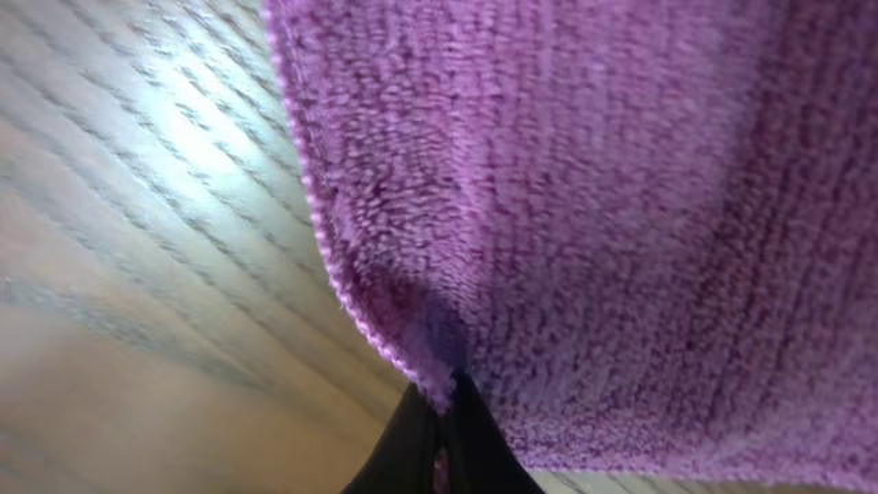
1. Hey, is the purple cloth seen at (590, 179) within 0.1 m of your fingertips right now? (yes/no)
Yes
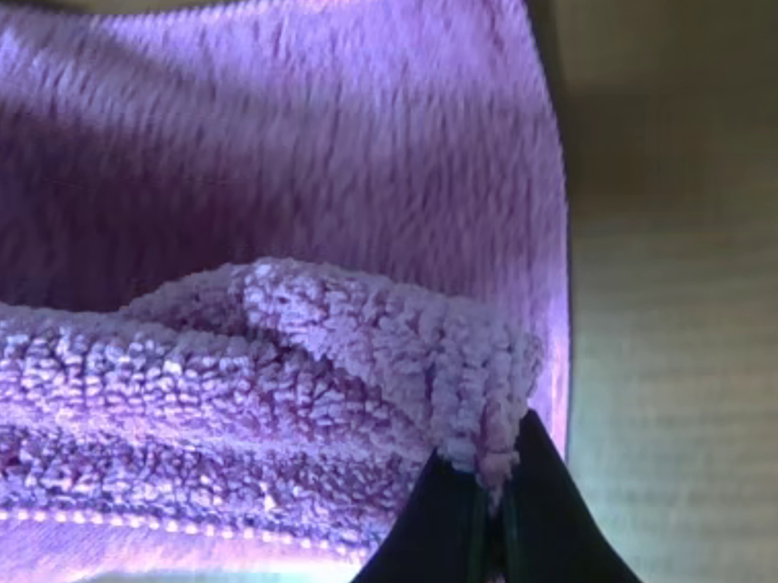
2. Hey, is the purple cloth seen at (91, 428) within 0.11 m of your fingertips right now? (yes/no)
Yes
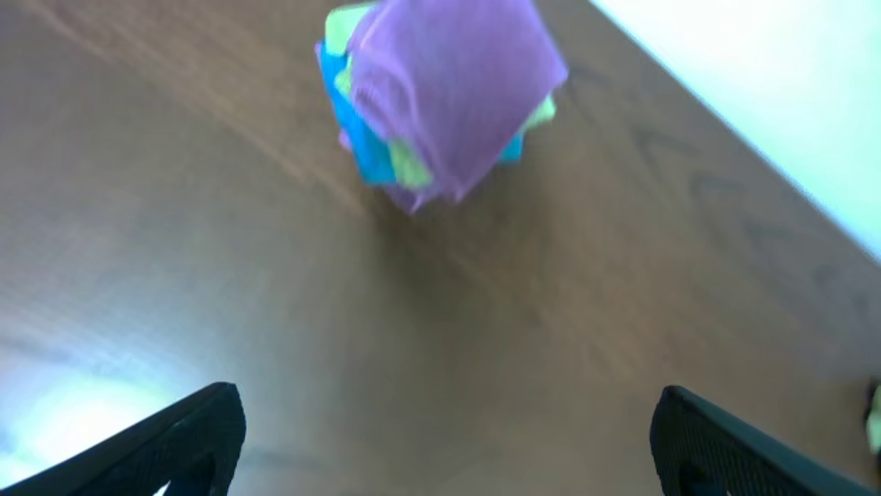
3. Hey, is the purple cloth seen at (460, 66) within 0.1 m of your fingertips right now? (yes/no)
No
